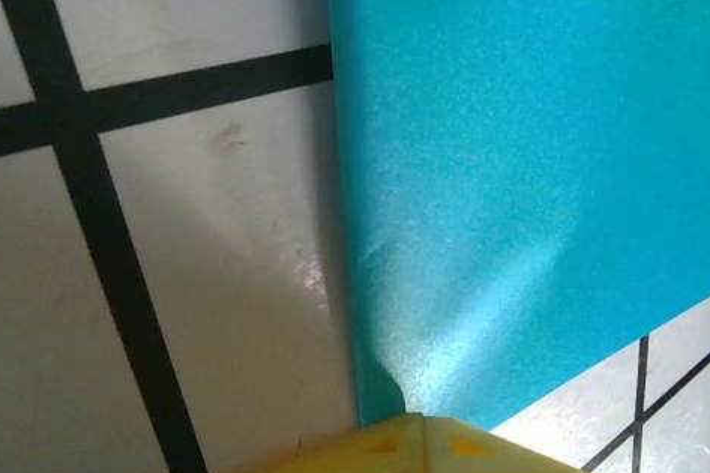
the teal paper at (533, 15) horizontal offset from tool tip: Right by 1.7 centimeters.
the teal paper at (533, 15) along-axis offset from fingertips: 2.4 centimeters.
